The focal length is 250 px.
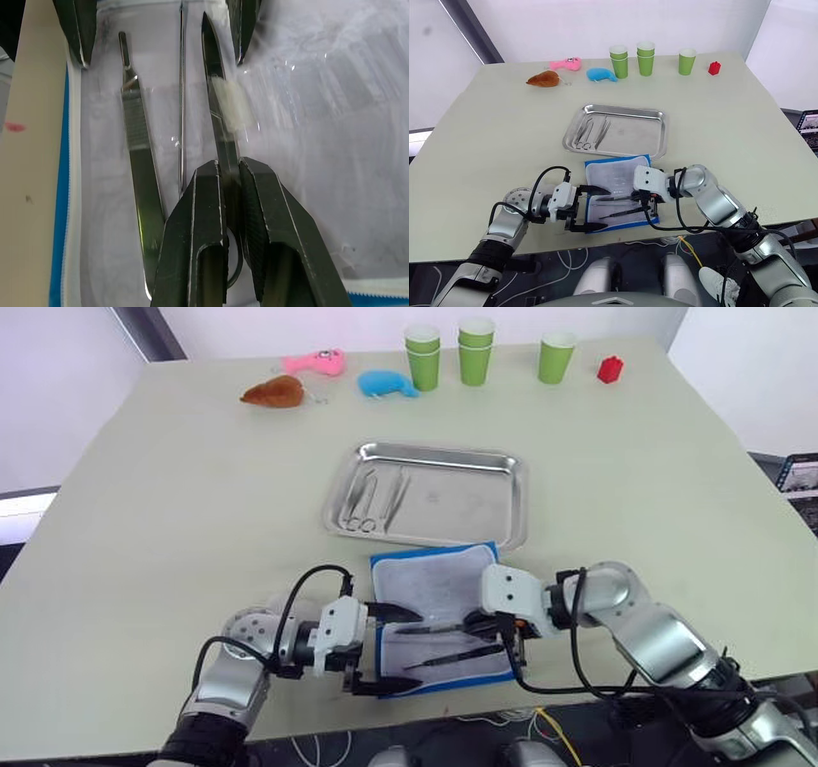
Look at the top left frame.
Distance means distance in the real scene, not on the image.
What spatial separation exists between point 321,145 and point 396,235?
42 mm

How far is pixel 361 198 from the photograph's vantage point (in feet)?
0.315

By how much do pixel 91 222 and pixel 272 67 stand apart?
0.342ft

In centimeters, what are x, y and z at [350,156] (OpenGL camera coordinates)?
(6.0, -0.2, -10.1)

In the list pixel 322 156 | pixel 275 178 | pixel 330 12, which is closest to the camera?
pixel 275 178

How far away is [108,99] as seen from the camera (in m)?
0.117

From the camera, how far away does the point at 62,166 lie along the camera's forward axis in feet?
0.356

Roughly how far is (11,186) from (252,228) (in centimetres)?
10.1

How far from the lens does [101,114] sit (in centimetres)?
11.4

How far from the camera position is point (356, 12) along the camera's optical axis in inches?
4.81

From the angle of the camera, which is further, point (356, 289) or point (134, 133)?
point (134, 133)

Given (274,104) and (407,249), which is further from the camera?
(274,104)

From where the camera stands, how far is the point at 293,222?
0.063 metres

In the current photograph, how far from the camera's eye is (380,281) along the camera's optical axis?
0.084m

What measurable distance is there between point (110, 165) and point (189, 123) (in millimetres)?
38

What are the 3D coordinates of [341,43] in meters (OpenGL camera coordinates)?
(0.066, 0.051, -0.118)

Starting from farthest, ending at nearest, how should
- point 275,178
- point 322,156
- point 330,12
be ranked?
1. point 330,12
2. point 322,156
3. point 275,178

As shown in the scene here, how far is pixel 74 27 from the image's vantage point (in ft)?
0.369

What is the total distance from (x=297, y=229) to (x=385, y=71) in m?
0.094

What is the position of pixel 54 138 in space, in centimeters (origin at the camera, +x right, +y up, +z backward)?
(-6.8, 0.5, -11.4)

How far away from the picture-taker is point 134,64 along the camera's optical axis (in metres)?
0.125

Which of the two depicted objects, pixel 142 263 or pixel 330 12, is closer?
pixel 142 263
